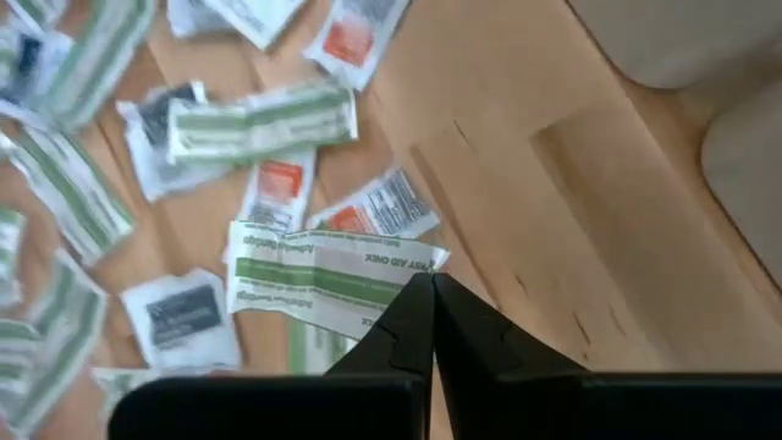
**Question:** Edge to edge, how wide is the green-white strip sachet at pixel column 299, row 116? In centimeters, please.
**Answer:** 3.0

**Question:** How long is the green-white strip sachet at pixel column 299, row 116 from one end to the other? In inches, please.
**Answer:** 3.5

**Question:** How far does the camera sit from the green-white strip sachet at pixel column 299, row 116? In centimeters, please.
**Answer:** 17.9

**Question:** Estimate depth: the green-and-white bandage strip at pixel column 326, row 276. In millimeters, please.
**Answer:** 175

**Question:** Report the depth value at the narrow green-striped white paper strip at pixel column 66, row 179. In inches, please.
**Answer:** 7.9

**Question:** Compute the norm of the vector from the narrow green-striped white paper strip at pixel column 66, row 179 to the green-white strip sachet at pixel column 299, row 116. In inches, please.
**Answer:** 5.1

